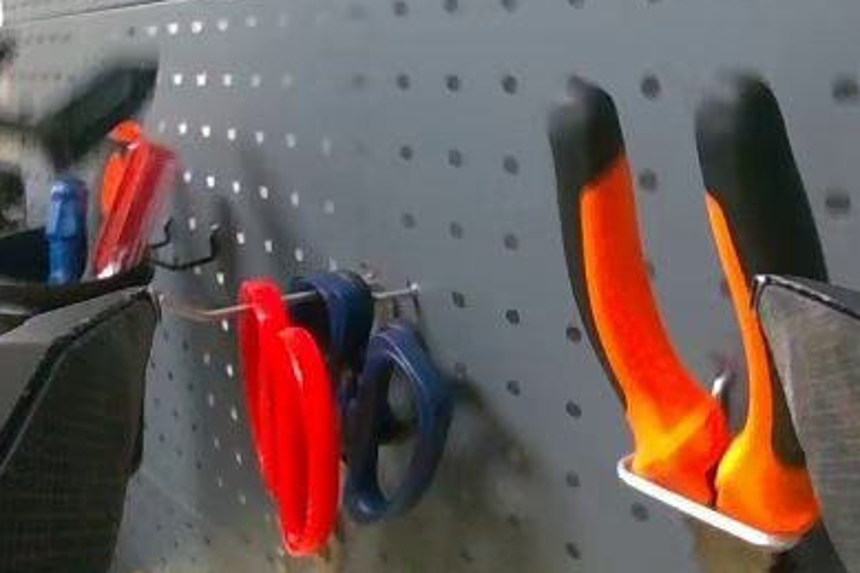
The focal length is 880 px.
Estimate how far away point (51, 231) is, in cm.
42.5
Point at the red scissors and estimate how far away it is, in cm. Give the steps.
Location: (290, 403)
Endpoints: (266, 281), (320, 550)
Size in pixels = √((320 - 266)² + (550 - 281)²) = 274 px
Physical size ≈ 9.9 cm
Depth = focal length · physical size / size in pixels = 880 · 9.9 / 274 = 31.8 cm
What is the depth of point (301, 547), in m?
0.319
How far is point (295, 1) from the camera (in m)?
0.343
